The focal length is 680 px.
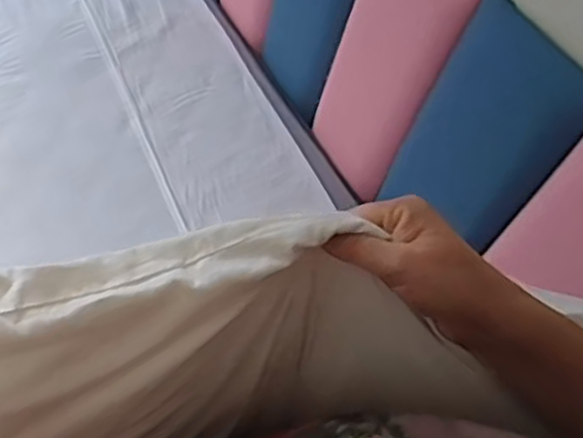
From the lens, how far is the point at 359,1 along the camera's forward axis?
113.1cm

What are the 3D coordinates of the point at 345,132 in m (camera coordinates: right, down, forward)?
(0.090, -0.158, 1.248)

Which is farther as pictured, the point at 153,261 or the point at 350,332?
the point at 350,332

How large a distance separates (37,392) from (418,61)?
0.821 metres

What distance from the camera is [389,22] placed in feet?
3.580

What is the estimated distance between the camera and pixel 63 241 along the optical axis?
1.131 m

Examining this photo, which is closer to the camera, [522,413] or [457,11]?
[522,413]

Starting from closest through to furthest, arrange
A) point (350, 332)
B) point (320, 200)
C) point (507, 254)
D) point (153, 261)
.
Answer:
point (153, 261), point (350, 332), point (507, 254), point (320, 200)

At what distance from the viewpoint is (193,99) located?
1304 mm

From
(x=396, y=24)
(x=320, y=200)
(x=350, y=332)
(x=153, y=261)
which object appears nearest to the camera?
(x=153, y=261)

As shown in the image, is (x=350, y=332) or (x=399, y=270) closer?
(x=399, y=270)

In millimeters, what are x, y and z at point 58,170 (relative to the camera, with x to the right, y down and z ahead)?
(-421, -87, 1181)

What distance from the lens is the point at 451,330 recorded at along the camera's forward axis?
0.460 metres

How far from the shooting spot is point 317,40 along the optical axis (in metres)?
1.253

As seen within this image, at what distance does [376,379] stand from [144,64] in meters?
0.977

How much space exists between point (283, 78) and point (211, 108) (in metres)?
0.168

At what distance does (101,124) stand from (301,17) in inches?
16.62

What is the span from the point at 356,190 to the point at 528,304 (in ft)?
2.746

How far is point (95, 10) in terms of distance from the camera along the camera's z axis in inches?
54.32

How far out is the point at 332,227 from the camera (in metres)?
0.453

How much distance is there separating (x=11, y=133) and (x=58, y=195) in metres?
0.165

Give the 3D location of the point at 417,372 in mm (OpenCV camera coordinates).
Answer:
(82, 103, 503)

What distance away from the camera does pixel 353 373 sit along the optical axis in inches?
20.30
